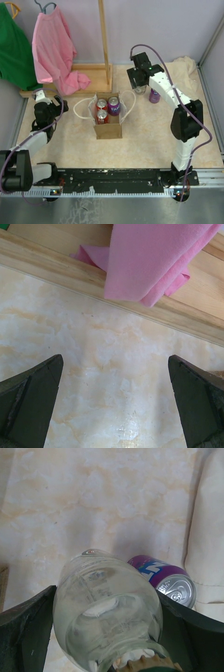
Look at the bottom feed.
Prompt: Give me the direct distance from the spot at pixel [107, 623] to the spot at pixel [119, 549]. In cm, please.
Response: Roughly 22.3 centimetres in a straight line.

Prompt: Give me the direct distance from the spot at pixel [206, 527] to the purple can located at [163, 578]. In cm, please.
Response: Roughly 14.7 centimetres in a straight line.

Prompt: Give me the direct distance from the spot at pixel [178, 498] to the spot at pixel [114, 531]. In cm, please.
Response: Roughly 12.2 centimetres in a straight line.

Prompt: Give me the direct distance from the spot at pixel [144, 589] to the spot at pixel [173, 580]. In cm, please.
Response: Roughly 11.8 centimetres in a straight line.

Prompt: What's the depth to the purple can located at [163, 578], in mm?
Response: I'd say 201 millimetres.

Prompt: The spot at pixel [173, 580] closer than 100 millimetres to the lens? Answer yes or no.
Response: no

